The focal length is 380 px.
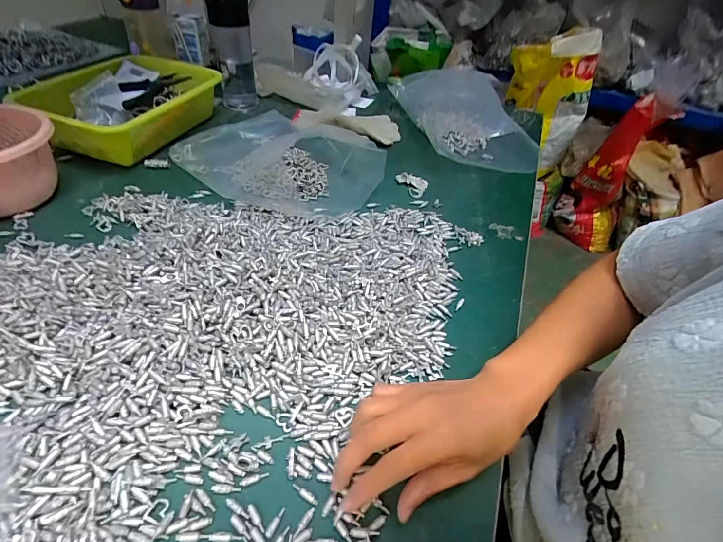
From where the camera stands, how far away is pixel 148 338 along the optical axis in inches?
12.63

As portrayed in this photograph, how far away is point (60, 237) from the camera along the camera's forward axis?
0.440 m

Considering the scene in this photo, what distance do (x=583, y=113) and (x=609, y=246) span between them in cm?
63.6

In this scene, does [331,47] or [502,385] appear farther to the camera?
[331,47]

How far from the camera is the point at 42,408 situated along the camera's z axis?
29.0 cm

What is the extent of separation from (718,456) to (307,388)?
0.256 metres

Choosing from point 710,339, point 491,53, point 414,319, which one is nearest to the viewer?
point 710,339

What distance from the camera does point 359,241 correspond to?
1.503 feet

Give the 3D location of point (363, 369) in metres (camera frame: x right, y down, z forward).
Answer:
(0.002, 0.088, 0.336)

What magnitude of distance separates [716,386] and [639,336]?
5.5cm

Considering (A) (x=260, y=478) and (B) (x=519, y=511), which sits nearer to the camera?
(A) (x=260, y=478)

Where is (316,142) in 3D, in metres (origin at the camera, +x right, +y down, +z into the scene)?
(-0.075, -0.213, 0.623)

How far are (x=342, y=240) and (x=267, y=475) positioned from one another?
0.267m

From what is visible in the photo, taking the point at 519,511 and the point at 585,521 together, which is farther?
the point at 519,511

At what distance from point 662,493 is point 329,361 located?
0.762 ft

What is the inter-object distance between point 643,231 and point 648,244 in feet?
0.081

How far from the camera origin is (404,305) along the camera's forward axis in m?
0.384

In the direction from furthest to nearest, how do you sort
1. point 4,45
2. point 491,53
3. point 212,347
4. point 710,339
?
point 491,53 > point 4,45 > point 212,347 > point 710,339

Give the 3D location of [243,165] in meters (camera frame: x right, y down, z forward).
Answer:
(-0.182, -0.162, 0.576)

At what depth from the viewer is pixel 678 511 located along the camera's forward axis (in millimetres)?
177

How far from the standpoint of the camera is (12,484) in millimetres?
244

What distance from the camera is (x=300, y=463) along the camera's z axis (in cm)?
27.7

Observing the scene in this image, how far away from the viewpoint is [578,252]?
186.5 centimetres
